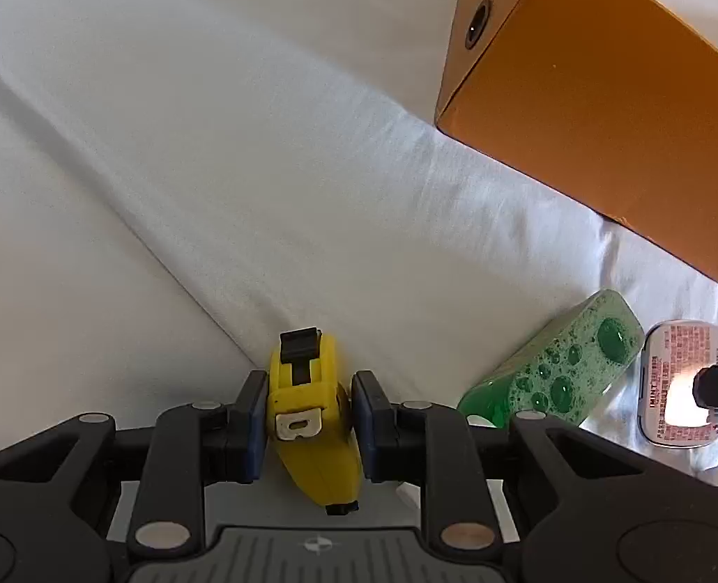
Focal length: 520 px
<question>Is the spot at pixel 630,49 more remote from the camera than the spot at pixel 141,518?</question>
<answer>Yes.</answer>
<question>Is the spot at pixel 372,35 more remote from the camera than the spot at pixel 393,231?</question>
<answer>Yes.</answer>
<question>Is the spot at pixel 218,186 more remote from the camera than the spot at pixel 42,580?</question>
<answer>Yes.</answer>
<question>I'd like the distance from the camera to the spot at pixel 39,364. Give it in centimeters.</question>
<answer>Approximately 15.0 centimetres.</answer>
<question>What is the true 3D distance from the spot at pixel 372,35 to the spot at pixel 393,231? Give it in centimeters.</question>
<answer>Approximately 11.6 centimetres.</answer>
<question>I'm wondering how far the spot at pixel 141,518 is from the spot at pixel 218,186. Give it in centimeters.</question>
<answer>Approximately 15.0 centimetres.</answer>
